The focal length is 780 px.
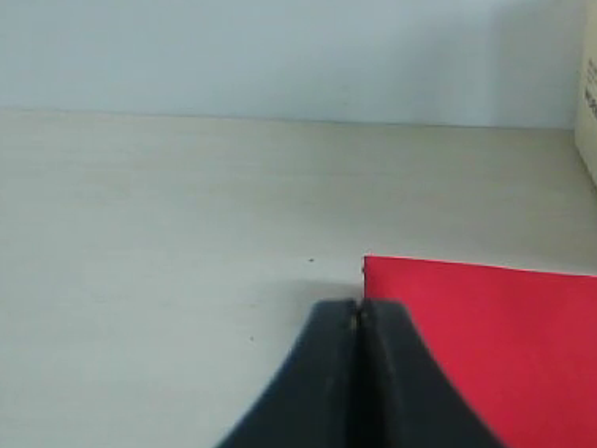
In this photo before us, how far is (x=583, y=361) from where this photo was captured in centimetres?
40.3

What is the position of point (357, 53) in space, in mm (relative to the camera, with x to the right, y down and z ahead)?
(49, -144, 647)

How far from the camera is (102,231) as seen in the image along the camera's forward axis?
1.779 feet

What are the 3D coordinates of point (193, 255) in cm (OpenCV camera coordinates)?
(-6.7, 2.0, 51.7)

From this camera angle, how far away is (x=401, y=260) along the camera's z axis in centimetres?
48.2

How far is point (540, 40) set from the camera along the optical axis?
0.63 metres

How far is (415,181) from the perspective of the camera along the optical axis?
594mm

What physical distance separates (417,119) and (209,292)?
0.929 ft

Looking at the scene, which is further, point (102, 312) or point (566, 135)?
point (566, 135)

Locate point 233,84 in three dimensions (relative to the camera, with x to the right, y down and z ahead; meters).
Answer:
(-0.056, -0.121, 0.672)

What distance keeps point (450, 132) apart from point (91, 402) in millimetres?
386

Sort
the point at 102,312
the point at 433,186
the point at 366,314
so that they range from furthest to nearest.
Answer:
the point at 433,186 > the point at 102,312 > the point at 366,314

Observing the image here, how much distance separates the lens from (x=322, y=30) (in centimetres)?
63.9

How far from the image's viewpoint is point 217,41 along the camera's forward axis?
25.61 inches

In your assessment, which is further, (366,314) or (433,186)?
(433,186)

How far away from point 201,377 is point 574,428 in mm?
188

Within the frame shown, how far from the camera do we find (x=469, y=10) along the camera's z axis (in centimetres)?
62.0

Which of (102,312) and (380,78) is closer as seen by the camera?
(102,312)

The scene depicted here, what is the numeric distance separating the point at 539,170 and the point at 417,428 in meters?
0.56

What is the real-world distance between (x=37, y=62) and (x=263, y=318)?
35.0 centimetres

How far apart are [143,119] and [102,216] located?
160mm

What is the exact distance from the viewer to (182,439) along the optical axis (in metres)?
0.39

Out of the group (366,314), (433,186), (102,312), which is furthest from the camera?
(433,186)
